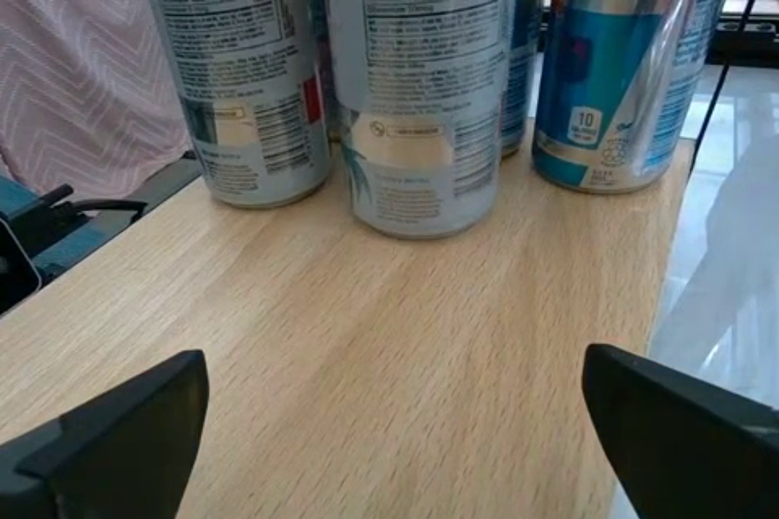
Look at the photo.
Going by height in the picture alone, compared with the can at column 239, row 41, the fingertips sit lower.
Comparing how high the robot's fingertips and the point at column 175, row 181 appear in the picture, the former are lower.
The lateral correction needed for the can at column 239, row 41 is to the left.
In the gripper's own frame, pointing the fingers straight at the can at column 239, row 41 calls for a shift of 4.4 centimeters left and 7.1 centimeters up.
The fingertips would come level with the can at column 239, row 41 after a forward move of 8.8 centimeters.
